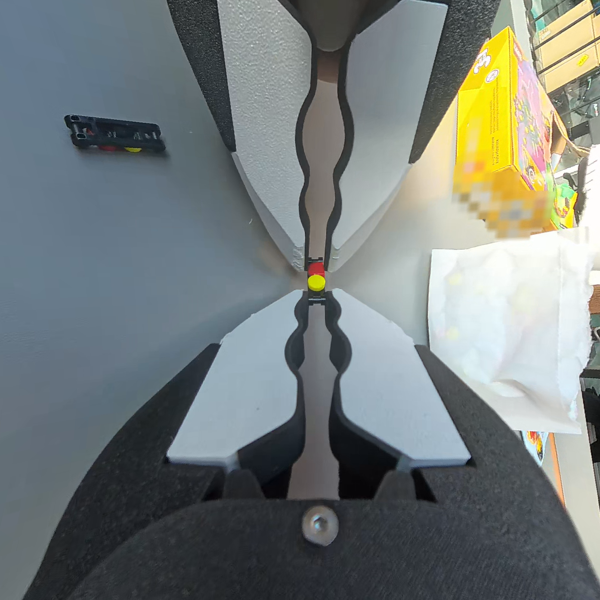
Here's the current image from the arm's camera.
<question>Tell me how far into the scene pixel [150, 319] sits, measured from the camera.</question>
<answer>The estimated depth of pixel [150, 319] from the camera is 11.7 centimetres.</answer>
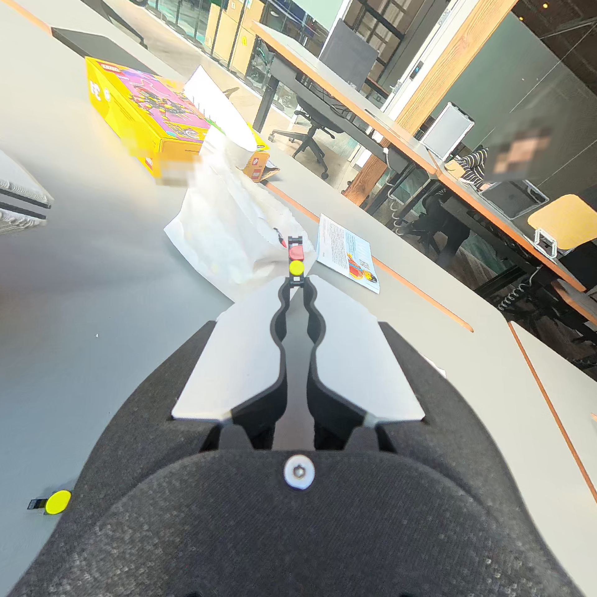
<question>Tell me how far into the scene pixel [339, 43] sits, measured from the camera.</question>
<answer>The estimated depth of pixel [339, 43] from the camera is 223.5 centimetres.</answer>
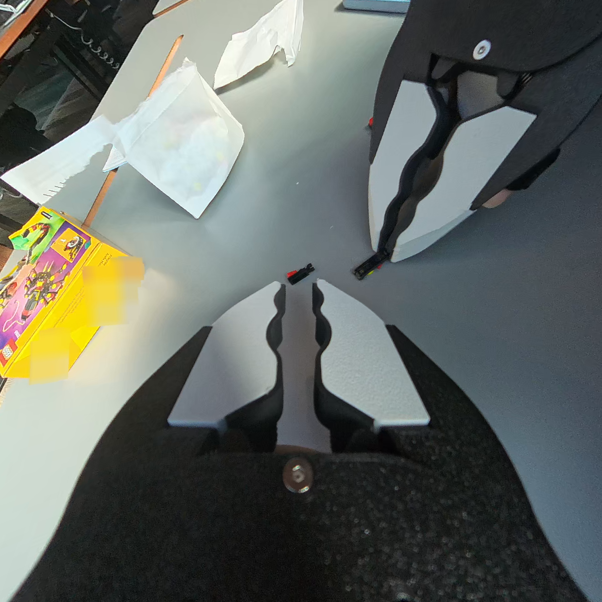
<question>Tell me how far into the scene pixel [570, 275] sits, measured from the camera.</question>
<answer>The estimated depth of pixel [570, 275] from the camera is 14.2 centimetres.</answer>
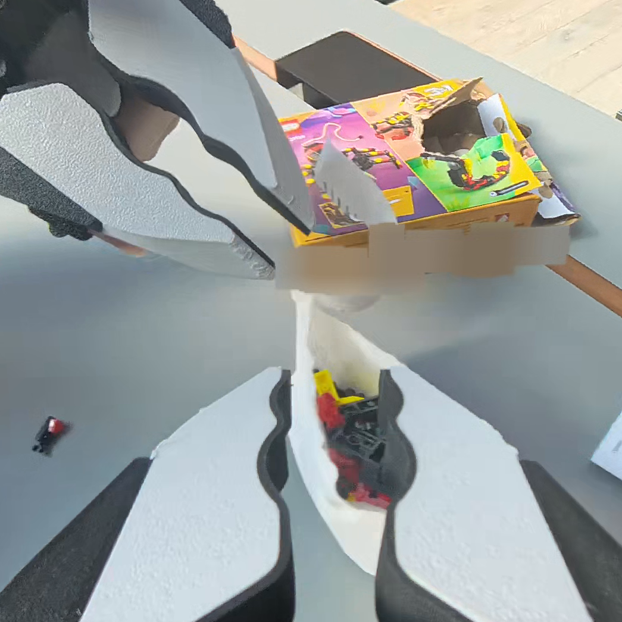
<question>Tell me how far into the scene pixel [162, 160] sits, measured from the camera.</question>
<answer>The estimated depth of pixel [162, 160] from the camera is 46.2 centimetres.</answer>
